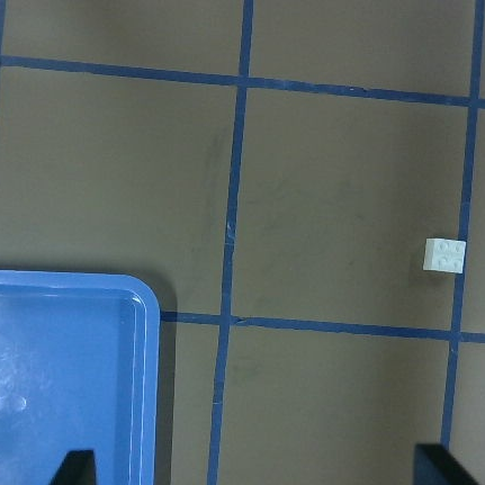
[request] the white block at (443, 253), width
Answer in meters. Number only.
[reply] 0.037
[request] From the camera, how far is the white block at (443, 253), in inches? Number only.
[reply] 20.6
